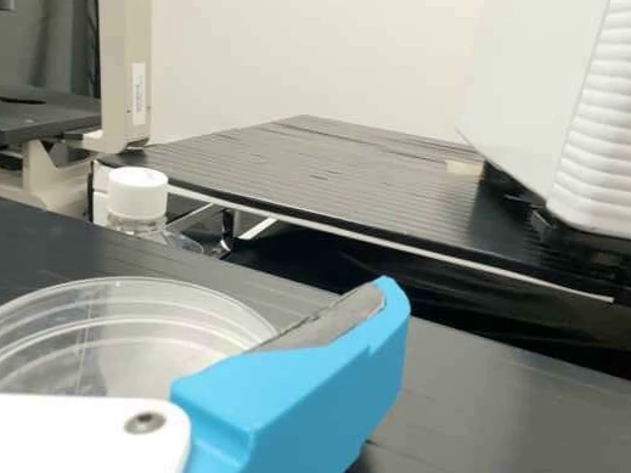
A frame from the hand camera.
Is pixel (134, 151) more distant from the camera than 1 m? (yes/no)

no

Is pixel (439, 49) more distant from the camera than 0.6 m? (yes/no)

yes

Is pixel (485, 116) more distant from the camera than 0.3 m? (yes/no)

yes

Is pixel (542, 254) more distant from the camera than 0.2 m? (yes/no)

yes

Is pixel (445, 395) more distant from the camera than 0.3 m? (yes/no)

no

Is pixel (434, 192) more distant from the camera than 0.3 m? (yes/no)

yes

